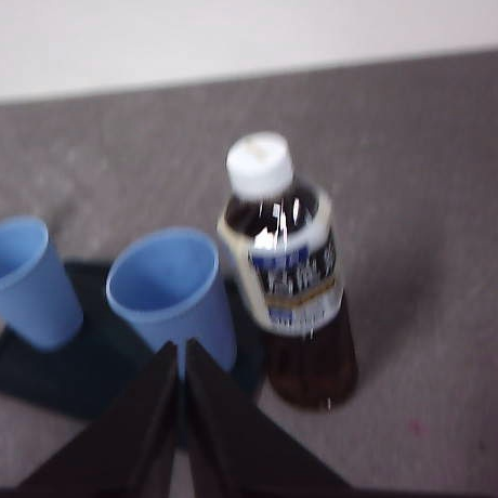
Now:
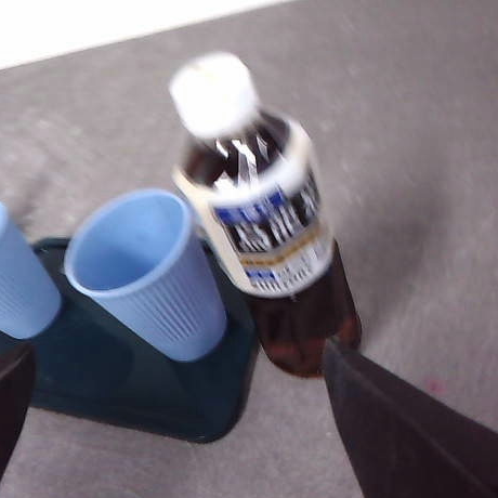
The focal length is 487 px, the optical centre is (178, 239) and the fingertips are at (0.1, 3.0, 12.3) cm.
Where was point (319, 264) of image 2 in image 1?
[330, 311]
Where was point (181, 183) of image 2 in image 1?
[223, 232]
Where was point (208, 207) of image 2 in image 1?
[247, 254]
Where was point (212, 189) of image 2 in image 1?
[253, 241]
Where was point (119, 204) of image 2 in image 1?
[154, 240]
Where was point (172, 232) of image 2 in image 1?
[200, 269]
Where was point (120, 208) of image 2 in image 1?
[155, 243]
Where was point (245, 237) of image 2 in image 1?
[273, 282]
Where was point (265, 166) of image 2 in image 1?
[298, 226]
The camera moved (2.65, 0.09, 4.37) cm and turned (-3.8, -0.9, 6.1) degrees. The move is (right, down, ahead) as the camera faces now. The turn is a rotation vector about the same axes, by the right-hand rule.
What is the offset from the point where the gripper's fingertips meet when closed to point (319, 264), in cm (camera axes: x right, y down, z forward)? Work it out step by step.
Same point in image 1: (330, 311)
Lens distortion: small
Corrected for the turn = (330, 311) rotated by (3.8, 0.9, -6.1) degrees = (342, 262)
Disparity in x = 342 - 319 = 23 px
Pixels from centre = 342 - 178 = 164 px
Depth = (focal length * move right - pixels from centre * move ahead) / disparity = (487 * 2.65 - 164 * 4.37) / 23 = (1290.55 - 716.68) / 23 = 573.87 / 23 = 25.0 cm
Right of the camera = (x - centre x) * depth / focal length = (319 - 178) * 25.0 / 487 = 7.2 cm
Down from the camera = (y - centre y) * depth / focal length = (264 - 239) * 25.0 / 487 = 1.3 cm
From the fingertips = (right, down, depth) - fingertips = (7.2, 1.3, 25.0) - (0.1, 3.0, 12.3) = (7.1, -1.7, 12.7) cm
Between the fingers? no
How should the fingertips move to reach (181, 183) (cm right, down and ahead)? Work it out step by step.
Same point in image 1: (223, 232)
Lens distortion: small
Corrected for the turn = (223, 232) rotated by (3.8, 0.9, -6.1) degrees = (228, 194)
Disparity in x = 228 - 181 = 47 px
Pixels from centre = 228 - 178 = 50 px
Depth = (focal length * move right - pixels from centre * move ahead) / disparity = (487 * 2.65 - 50 * 4.37) / 47 = (1290.55 - 218.5) / 47 = 1072.05 / 47 = 22.8 cm
Right of the camera = (x - centre x) * depth / focal length = (181 - 178) * 22.8 / 487 = 0.1 cm
Down from the camera = (y - centre y) * depth / focal length = (183 - 239) * 22.8 / 487 = -2.6 cm
From the fingertips = (right, down, depth) - fingertips = (0.1, -2.6, 22.8) - (0.1, 3.0, 12.3) = (0.0, -5.6, 10.5) cm
Between the fingers? no
